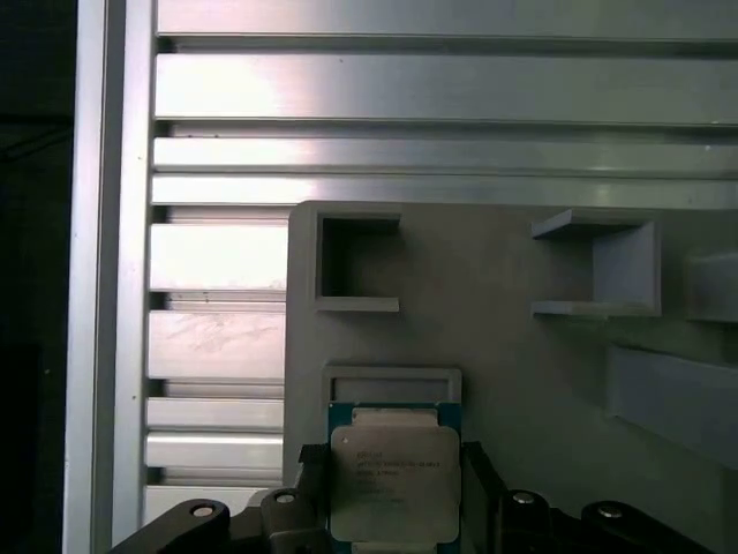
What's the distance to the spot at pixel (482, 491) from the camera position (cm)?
About 12.3 centimetres.
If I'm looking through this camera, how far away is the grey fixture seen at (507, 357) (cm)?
About 20.0 centimetres.
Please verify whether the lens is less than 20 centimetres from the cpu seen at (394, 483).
yes
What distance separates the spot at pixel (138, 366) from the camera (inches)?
About 8.2 inches.
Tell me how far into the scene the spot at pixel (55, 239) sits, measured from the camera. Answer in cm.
105.4 centimetres, roughly.
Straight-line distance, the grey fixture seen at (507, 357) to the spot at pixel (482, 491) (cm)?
Roughly 8.6 centimetres.
